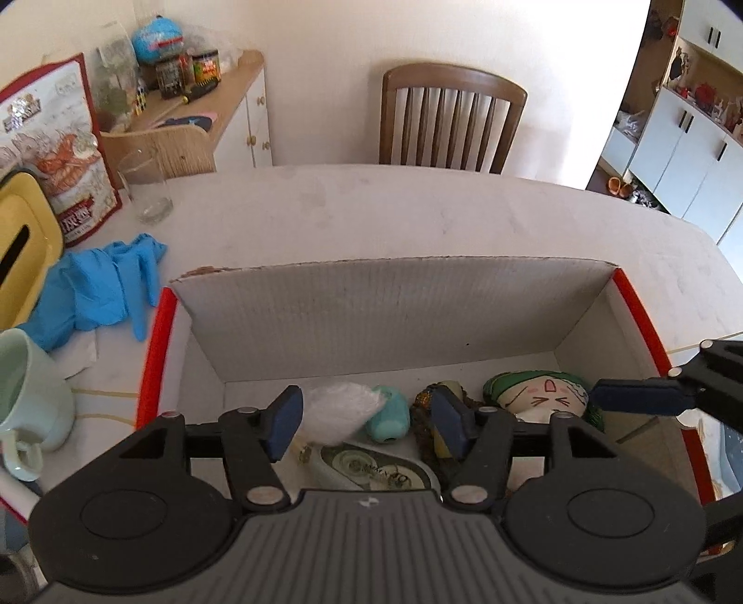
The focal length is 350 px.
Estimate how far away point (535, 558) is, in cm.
3.9
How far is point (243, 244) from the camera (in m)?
0.328
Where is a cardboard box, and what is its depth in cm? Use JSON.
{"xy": [390, 321], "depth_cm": 20.7}
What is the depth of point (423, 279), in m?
0.184
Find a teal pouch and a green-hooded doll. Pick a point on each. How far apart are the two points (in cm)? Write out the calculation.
Teal pouch: at (389, 418), depth ≈ 21.0 cm
Green-hooded doll: at (539, 395), depth ≈ 19.3 cm
Difference in the image plane ≈ 9.4 cm
Depth difference = 21.0 - 19.3 = 1.7 cm
Straight-line distance = sqrt(difference in the image plane^2 + depth difference^2) = sqrt(9.4^2 + 1.7^2) = 9.6 cm
